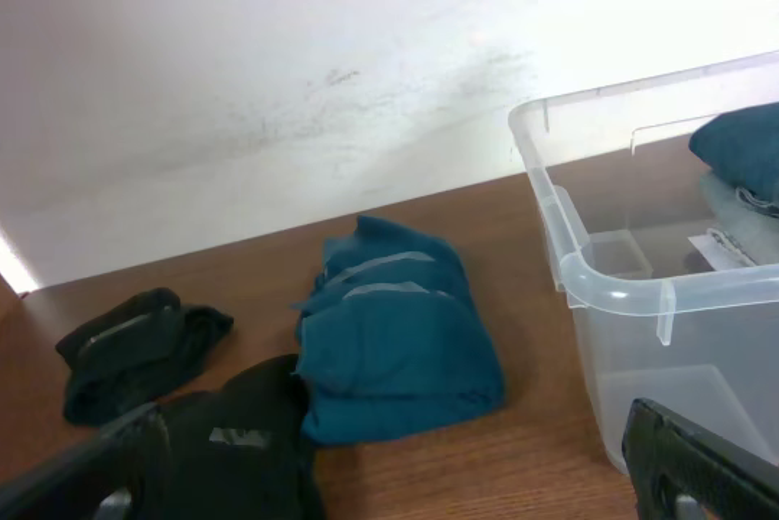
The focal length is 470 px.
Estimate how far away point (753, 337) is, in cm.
17.8
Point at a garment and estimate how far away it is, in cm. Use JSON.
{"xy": [134, 353], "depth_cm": 39.0}
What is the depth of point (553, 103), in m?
0.376
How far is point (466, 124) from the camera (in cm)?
58.8
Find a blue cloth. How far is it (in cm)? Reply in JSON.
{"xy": [397, 367], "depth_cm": 27.6}
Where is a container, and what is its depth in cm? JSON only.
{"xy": [732, 344], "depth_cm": 18.2}
